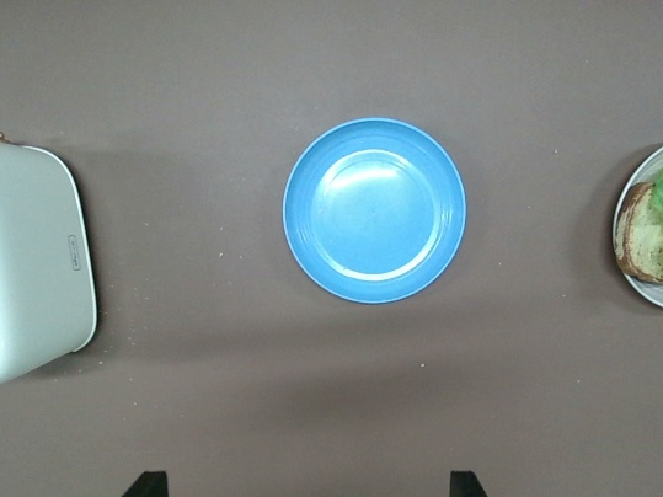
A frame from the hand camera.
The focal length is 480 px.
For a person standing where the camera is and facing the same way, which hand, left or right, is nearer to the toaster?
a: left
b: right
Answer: a
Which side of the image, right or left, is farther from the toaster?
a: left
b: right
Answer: b
